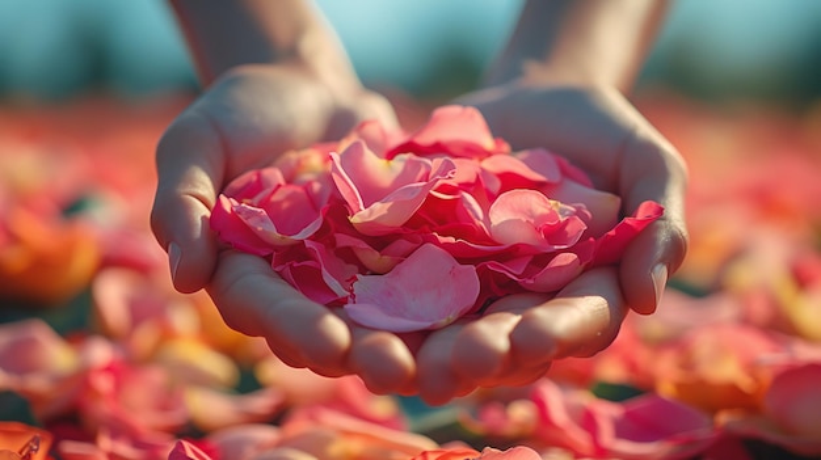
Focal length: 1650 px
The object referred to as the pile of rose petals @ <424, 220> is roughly 15.2 centimetres long.
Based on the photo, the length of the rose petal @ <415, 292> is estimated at 4.5 centimetres.
